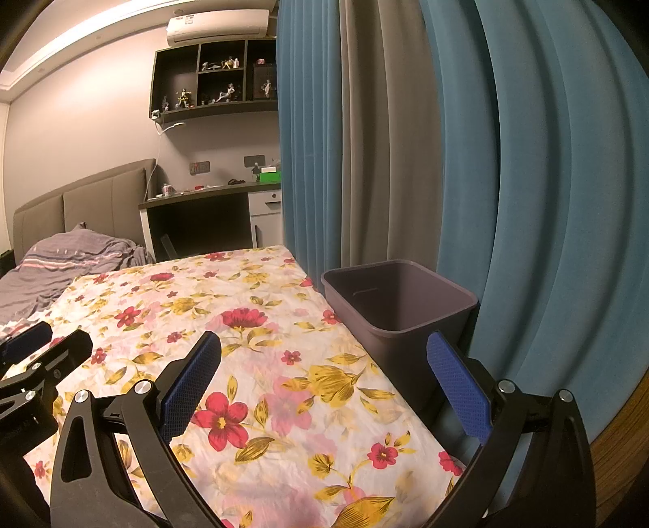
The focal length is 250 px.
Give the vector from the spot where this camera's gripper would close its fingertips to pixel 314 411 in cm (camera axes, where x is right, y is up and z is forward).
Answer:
(-1.1, -12.3, 11.5)

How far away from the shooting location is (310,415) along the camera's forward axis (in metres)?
0.24

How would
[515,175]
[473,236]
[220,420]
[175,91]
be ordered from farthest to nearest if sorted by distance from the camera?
[175,91] > [473,236] > [515,175] > [220,420]

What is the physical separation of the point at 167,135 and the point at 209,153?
0.41 meters

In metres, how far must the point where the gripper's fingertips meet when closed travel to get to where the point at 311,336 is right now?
0.26

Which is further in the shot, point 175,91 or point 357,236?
point 175,91

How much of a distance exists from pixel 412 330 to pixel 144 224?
1.56 m

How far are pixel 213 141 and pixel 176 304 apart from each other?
1718mm

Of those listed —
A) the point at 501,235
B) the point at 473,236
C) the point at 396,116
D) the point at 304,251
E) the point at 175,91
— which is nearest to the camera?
the point at 501,235

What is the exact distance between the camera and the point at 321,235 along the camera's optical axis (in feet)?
3.03

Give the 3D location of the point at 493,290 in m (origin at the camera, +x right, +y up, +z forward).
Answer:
(0.270, -0.039, 0.331)

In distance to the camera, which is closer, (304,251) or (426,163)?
(426,163)

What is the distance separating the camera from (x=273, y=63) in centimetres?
140.2

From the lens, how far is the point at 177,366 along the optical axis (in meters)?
0.08

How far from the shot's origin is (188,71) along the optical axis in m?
1.28

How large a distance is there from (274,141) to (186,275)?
1646 millimetres

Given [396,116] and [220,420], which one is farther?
[396,116]

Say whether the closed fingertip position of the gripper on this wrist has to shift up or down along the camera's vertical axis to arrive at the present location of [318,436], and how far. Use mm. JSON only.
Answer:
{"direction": "down", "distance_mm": 136}

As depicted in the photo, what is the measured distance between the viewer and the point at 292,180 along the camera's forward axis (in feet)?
4.03

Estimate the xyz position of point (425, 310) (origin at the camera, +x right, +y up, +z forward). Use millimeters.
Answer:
(222, -96, 510)

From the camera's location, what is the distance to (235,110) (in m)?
1.56

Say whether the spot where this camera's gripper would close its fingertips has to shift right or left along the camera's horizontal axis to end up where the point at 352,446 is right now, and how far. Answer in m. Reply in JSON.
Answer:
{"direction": "right", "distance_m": 0.027}

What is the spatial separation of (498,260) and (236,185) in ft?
5.76

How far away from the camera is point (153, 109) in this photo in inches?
47.21

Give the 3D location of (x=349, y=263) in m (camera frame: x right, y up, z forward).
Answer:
(0.072, 0.008, 0.707)

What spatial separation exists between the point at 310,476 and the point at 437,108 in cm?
59.9

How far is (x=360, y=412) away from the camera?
240 millimetres
